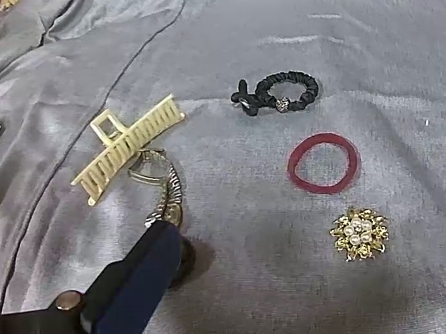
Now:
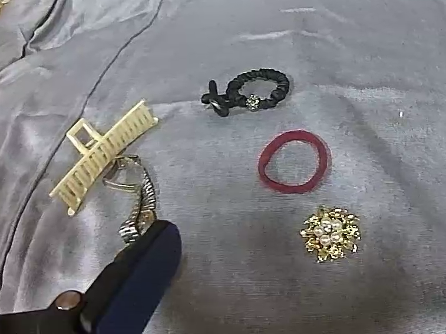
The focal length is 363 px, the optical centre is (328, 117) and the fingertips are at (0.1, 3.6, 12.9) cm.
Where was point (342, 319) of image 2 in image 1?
[368, 317]
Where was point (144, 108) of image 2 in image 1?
[171, 103]
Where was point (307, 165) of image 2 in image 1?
[336, 168]
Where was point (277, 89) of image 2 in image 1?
[306, 92]
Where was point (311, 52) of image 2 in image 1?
[339, 58]
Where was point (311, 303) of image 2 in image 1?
[338, 300]
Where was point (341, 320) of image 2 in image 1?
[367, 317]
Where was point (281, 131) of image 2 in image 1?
[310, 133]
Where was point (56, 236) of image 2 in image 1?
[75, 224]
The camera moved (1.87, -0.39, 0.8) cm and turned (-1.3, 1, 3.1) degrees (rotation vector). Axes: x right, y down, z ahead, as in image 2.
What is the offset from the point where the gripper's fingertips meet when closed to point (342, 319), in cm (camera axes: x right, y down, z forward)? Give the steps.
Same point in image 1: (368, 317)
Lens distortion: too large to triangulate
Depth by eye ≈ 18.3 cm
Right of the camera ≈ 0.8 cm
Down from the camera ≈ 11.5 cm
Offset = (right, down, depth) - fingertips = (0.8, 11.5, 18.3) - (0.1, 3.6, 12.9) = (0.7, 7.9, 5.4) cm
Is that point where the fingertips would close? no
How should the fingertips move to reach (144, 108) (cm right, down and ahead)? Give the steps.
Same point in image 1: (171, 103)
Lens distortion: too large to triangulate
Depth by eye ≈ 31.0 cm
Right of the camera ≈ -17.4 cm
Down from the camera ≈ -0.9 cm
Offset = (right, down, depth) - fingertips = (-17.4, -0.9, 31.0) - (0.1, 3.6, 12.9) = (-17.5, -4.5, 18.1) cm
Is that point where the fingertips would close? no
